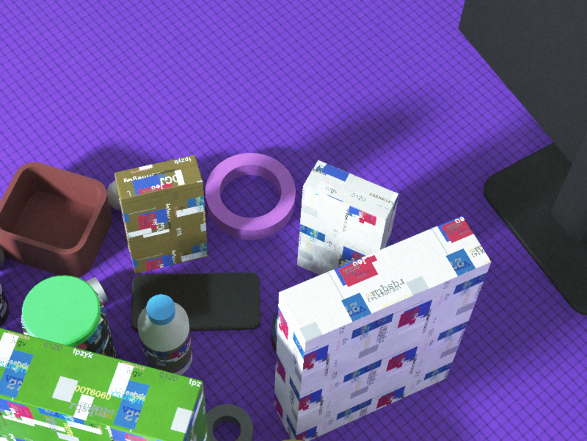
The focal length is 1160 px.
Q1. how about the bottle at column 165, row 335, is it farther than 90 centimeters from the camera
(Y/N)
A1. Y

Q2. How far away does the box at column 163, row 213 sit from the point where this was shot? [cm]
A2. 129 centimeters

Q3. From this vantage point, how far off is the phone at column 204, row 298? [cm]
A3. 137 centimeters

